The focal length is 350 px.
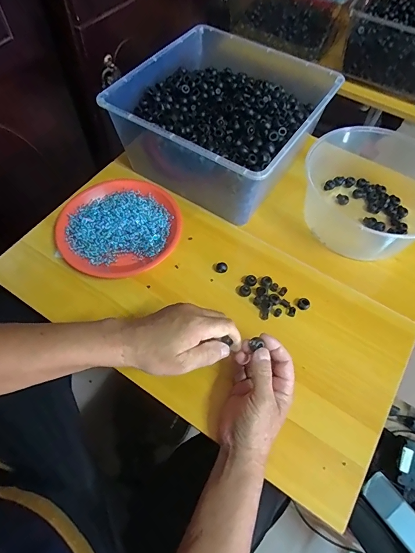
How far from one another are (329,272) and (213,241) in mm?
198

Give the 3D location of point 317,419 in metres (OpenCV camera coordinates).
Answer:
(0.143, 0.186, 0.449)

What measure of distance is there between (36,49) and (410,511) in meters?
0.994

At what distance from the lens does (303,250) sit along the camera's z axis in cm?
58.7

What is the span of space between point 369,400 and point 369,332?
96mm

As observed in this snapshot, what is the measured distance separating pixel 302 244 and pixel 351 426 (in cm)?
29.0

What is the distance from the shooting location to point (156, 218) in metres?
0.567

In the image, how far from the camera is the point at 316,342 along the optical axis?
49.4 cm

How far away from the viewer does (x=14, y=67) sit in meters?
0.559

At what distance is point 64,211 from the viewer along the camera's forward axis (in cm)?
57.2

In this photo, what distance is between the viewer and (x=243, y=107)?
0.586 m

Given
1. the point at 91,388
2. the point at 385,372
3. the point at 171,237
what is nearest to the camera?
the point at 385,372

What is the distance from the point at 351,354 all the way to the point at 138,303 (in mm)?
320

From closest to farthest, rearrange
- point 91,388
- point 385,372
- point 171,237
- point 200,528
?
point 200,528
point 385,372
point 171,237
point 91,388

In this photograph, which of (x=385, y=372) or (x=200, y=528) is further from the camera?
(x=385, y=372)

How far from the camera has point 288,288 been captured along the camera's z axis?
20.84 inches

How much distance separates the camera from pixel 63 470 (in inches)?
17.34

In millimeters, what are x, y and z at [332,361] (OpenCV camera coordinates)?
(174, 118, 481)

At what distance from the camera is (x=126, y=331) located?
1.243 ft

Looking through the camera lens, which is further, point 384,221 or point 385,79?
point 385,79

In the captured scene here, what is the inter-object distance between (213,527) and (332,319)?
304 mm

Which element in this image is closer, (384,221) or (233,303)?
(233,303)

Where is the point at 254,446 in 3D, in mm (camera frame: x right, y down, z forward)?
(50, 180, 366)
